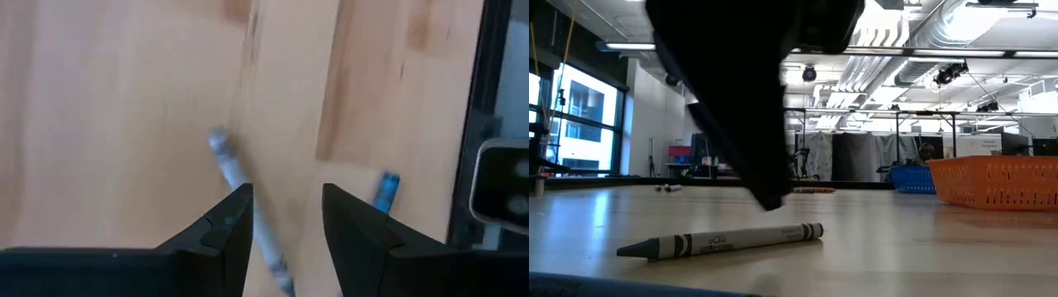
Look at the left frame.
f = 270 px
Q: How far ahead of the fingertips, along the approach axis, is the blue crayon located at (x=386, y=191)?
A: 28 millimetres
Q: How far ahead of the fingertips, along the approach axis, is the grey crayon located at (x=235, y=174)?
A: 15 millimetres
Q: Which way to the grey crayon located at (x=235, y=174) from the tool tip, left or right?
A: left
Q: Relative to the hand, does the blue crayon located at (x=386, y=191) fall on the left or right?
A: right
